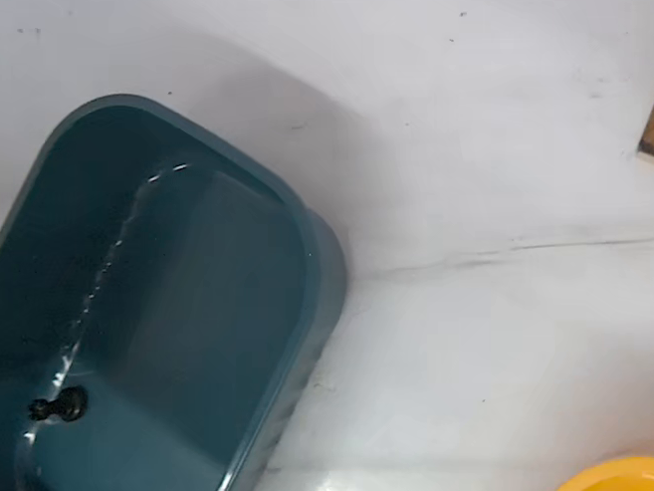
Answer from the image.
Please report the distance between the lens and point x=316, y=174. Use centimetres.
36.4 centimetres
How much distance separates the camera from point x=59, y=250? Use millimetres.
385 millimetres
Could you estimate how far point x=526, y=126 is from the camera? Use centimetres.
32.0 centimetres
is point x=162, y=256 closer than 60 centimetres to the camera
yes
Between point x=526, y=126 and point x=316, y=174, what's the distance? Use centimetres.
11.4 centimetres
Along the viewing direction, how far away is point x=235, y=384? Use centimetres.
37.1 centimetres
